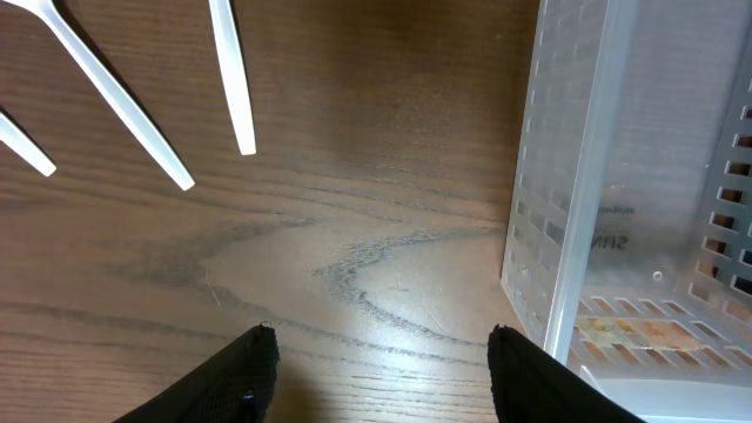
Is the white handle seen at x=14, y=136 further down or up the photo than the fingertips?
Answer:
The white handle seen at x=14, y=136 is further up in the photo.
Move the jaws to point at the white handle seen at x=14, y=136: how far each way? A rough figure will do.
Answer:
Slide 19cm left and 2cm up.
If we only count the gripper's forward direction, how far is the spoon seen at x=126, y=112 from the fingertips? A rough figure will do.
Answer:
Close to 12cm.
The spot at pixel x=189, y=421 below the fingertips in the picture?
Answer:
Yes.
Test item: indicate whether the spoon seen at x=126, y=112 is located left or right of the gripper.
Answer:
It's left for the spoon seen at x=126, y=112.
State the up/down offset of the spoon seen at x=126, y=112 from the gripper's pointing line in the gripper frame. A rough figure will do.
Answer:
Target offset 3cm up.
